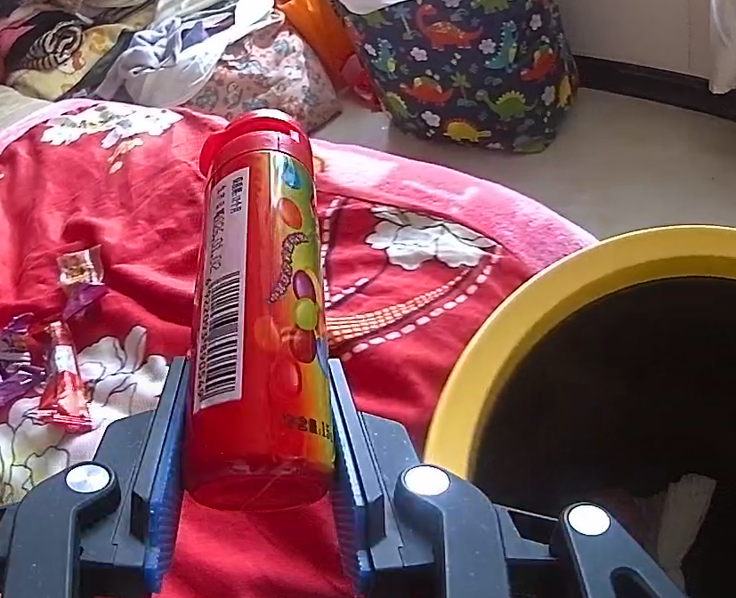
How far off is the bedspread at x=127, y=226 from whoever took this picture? around 403 millimeters
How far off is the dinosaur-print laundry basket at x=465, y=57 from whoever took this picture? around 1088 millimeters
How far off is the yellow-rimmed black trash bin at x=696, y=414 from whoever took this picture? around 326 millimeters
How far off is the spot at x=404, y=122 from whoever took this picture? around 1364 millimeters
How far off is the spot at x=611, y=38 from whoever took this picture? around 1239 millimeters
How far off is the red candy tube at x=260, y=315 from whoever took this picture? around 99 millimeters
